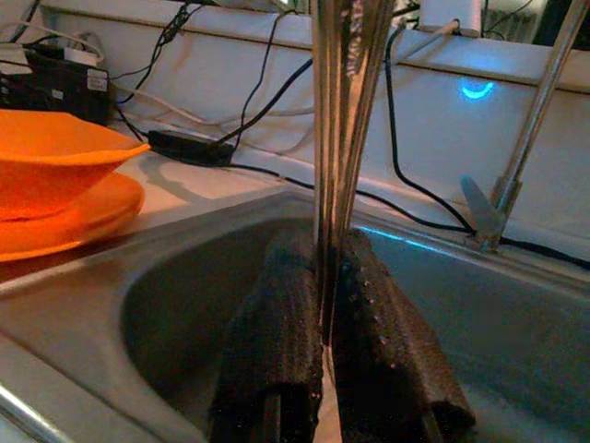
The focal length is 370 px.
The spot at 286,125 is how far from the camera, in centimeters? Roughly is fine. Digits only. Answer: 58
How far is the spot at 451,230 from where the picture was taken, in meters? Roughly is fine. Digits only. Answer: 0.48
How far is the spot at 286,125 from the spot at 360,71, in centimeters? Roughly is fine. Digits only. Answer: 52
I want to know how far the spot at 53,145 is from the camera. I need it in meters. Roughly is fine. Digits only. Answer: 0.33
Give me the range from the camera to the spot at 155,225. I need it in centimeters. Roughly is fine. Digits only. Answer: 32
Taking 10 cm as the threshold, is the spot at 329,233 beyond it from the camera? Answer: Nope.
